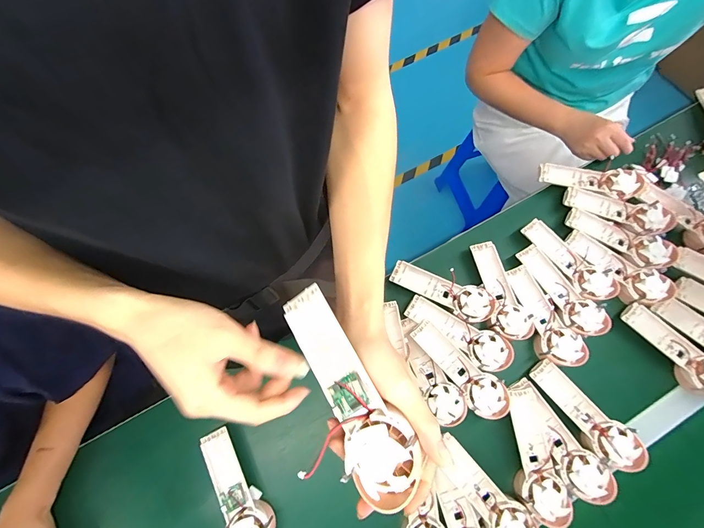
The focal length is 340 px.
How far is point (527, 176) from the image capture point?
894 mm

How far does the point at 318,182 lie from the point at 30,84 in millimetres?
189

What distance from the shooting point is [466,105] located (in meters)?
1.200

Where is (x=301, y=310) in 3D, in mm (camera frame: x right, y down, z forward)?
(-45, 41, 302)

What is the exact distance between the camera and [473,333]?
1.856 feet

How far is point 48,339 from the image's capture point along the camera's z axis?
476mm

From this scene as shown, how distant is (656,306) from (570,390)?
22.3 centimetres

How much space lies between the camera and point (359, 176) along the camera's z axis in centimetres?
33.1

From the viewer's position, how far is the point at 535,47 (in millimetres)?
739

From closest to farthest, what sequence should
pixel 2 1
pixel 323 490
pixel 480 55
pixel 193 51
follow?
pixel 2 1
pixel 193 51
pixel 323 490
pixel 480 55

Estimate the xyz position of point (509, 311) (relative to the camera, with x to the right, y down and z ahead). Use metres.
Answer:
(0.262, 0.079, 0.568)

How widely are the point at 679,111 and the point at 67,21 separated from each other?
3.656ft

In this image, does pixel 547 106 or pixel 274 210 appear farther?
pixel 547 106

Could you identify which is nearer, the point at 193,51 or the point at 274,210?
the point at 193,51

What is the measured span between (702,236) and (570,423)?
43.6 cm

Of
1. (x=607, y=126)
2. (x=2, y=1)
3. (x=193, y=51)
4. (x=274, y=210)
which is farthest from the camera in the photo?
(x=607, y=126)

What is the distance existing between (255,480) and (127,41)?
59.1 cm

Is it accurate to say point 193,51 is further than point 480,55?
No

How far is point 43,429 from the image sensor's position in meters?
0.513

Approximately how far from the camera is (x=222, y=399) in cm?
23.7

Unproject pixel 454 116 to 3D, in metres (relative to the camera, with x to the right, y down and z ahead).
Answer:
(0.375, -0.544, 1.253)

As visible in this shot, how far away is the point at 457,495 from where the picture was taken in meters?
0.491

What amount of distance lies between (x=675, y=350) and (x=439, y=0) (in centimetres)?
79.4
